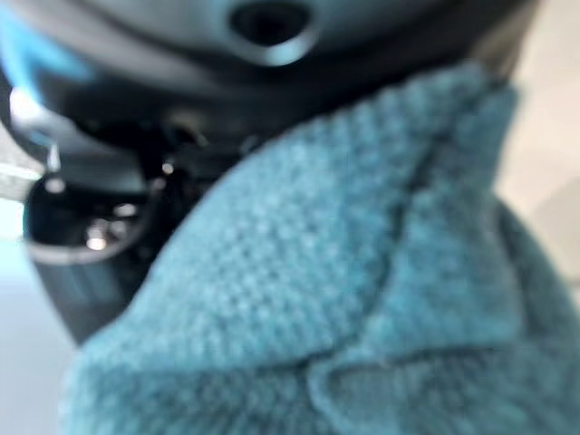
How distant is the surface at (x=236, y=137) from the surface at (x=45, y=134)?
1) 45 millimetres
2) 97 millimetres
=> 1
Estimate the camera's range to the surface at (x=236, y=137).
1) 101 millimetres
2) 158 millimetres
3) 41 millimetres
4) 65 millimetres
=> 4
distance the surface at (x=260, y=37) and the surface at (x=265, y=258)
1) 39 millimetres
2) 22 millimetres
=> 1
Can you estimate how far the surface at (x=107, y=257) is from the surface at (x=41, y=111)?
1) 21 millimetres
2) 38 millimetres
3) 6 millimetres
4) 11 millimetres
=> 2
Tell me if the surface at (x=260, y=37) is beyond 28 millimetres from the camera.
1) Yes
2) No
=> 1
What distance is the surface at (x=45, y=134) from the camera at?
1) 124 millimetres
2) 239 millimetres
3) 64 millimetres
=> 3
